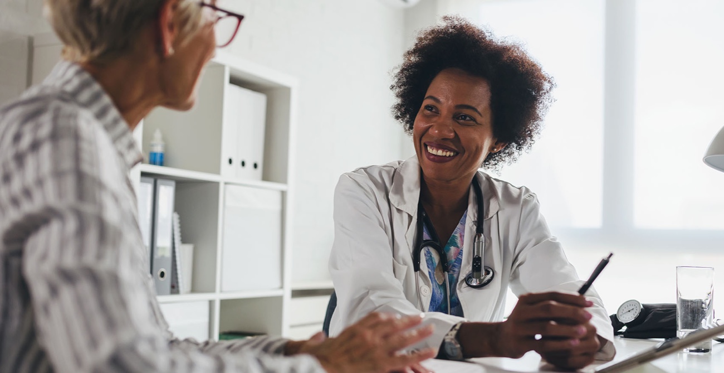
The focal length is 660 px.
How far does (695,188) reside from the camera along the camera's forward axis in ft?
12.2

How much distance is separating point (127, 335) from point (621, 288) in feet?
12.3

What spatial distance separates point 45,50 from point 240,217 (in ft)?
2.95

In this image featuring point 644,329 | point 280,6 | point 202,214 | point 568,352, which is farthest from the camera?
point 280,6

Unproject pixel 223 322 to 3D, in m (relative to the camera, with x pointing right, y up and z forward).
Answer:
(-0.59, -0.58, 2.82)

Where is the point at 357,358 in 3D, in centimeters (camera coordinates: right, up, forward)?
(-1, -22, 84)

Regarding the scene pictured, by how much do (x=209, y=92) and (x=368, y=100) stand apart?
1943 mm

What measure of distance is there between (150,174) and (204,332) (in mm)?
617

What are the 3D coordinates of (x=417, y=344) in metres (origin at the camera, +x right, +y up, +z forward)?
(0.11, -0.32, 1.32)

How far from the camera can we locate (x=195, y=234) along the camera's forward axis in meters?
2.51

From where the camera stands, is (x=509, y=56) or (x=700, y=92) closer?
(x=509, y=56)

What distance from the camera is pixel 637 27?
3.97m

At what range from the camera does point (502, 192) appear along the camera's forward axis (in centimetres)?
193

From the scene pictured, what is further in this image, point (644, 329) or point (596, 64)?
point (596, 64)

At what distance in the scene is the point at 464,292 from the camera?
1715 millimetres

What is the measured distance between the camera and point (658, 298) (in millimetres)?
3754

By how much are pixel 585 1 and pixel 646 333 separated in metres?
2.87

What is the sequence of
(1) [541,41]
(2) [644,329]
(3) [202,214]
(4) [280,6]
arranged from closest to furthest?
(2) [644,329]
(3) [202,214]
(4) [280,6]
(1) [541,41]

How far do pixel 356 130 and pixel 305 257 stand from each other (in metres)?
0.95

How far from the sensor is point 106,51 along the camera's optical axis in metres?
0.83

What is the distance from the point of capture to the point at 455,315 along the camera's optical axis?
68.6 inches

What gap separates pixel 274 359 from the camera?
746mm

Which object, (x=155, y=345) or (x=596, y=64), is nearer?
(x=155, y=345)
